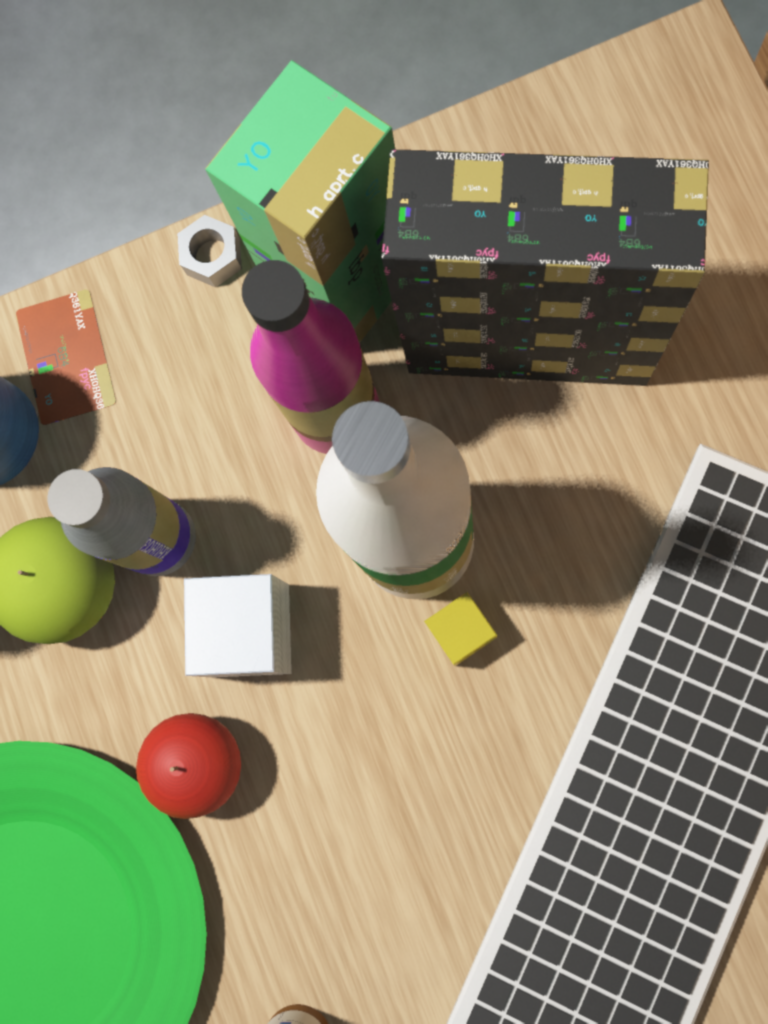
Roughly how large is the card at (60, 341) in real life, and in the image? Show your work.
Physical span ≈ 8.5 cm
Edges: (51, 300), (78, 414)
Span in the image = √((78 - 51)² + (414 - 300)²) = 117 px
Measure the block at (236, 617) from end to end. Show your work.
Physical span ≈ 5.9 cm
Edges: (235, 576), (238, 675)
Span in the image = √((238 - 235)² + (675 - 576)²) = 99 px
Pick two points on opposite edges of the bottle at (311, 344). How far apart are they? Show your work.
Physical span ≈ 5.8 cm
Edges: (260, 381), (347, 319)
Span in the image = √((347 - 260)² + (381 - 319)²) = 107 px
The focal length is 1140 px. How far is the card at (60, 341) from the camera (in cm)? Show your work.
Depth = focal length · physical span / span in the image = 1140 · 8.5 / 117 = 82.8 cm
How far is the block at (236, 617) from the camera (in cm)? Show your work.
Depth = focal length · physical span / span in the image = 1140 · 5.9 / 99 = 67.9 cm
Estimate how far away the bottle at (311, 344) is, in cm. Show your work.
Depth = focal length · physical span / span in the image = 1140 · 5.8 / 107 = 61.8 cm
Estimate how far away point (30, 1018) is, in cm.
71.6
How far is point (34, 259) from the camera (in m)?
1.692
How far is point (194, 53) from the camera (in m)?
1.723
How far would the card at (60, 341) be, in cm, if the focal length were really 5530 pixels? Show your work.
Depth = focal length · physical span / span in the image = 5530 · 8.5 / 117 = 401.8 cm
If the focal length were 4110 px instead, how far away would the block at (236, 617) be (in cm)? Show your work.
Depth = focal length · physical span / span in the image = 4110 · 5.9 / 99 = 244.9 cm
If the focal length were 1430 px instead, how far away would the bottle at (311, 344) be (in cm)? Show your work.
Depth = focal length · physical span / span in the image = 1430 · 5.8 / 107 = 77.5 cm
